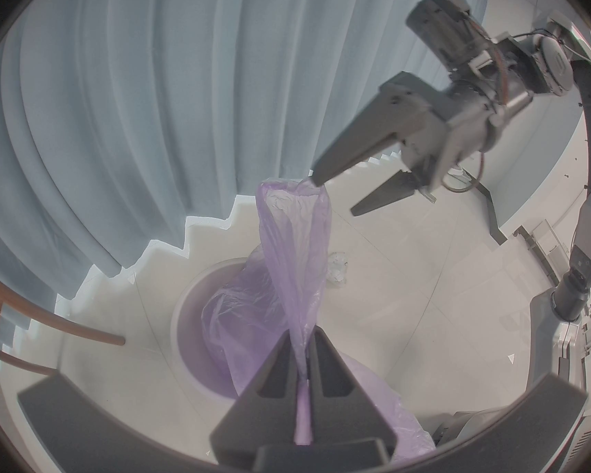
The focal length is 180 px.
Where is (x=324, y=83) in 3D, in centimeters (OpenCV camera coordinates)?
(9.3, -50.2, 46.3)

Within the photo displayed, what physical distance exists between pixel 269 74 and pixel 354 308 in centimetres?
72.4

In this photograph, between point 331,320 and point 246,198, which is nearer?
point 331,320

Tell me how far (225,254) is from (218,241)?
0.058 meters

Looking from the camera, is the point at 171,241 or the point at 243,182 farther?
the point at 243,182

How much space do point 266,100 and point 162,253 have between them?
23.03 inches

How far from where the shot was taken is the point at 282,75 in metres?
0.370

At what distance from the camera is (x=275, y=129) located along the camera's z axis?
0.494m

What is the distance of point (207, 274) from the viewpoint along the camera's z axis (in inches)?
10.77

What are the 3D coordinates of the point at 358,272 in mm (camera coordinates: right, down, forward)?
(225, 130, 608)

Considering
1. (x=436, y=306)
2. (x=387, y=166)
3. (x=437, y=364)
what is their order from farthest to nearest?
(x=387, y=166), (x=436, y=306), (x=437, y=364)

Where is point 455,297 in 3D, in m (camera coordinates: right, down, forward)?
(0.709, 0.271, 0.592)

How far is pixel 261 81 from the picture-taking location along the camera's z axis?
1.254 ft

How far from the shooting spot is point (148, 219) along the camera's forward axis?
43.5 centimetres

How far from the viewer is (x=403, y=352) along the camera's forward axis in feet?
1.460

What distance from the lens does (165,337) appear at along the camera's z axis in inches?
14.76

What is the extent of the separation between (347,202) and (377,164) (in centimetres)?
61.0

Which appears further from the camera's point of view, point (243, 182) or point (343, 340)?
point (243, 182)

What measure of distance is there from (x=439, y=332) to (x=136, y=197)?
3.491 feet

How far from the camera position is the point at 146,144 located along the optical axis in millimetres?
290

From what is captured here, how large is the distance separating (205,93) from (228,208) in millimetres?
378

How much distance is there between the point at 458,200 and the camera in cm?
117.0

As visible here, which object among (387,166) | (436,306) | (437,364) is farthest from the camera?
(387,166)
